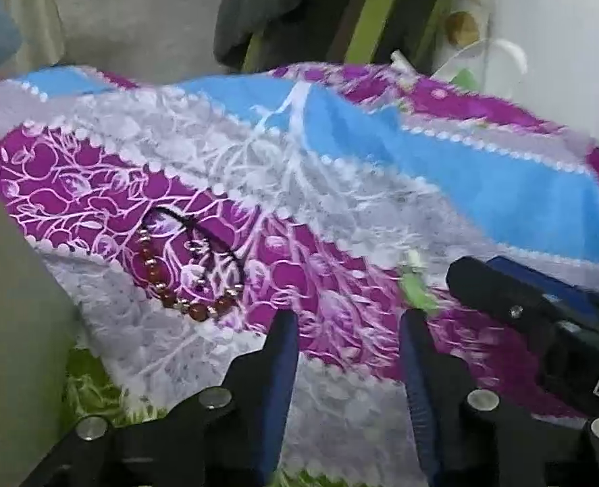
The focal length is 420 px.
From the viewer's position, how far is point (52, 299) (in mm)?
136

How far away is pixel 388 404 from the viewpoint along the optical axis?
0.582 feet

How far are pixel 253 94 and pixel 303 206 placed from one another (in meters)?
0.089

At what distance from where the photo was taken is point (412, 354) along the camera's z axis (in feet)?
0.312

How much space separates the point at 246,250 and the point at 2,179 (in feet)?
0.428

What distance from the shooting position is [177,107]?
214mm

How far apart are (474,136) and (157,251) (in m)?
0.210

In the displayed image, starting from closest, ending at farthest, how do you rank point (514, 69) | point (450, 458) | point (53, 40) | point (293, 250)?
point (450, 458)
point (293, 250)
point (514, 69)
point (53, 40)

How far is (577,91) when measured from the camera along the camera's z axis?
17.84 inches

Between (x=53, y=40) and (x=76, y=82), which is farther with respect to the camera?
(x=53, y=40)

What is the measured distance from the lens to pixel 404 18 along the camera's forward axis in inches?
22.47

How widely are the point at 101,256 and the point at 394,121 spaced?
18.7 cm

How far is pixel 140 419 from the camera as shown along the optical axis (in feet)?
0.453

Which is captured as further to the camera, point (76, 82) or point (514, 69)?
point (514, 69)

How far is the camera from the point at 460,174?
0.243m

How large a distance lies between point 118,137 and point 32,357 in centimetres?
12.2

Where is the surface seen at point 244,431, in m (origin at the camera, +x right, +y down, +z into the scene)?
(-0.011, 0.035, 0.072)

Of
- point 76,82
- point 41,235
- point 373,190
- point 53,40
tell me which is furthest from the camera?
point 53,40

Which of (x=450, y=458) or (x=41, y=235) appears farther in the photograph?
(x=41, y=235)

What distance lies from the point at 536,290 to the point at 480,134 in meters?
0.157

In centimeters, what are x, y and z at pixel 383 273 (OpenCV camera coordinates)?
(4.4, 1.6, 21.4)

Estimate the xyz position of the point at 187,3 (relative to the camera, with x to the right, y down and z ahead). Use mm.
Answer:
(-345, -682, 1030)

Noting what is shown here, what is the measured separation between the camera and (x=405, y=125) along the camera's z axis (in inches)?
10.14
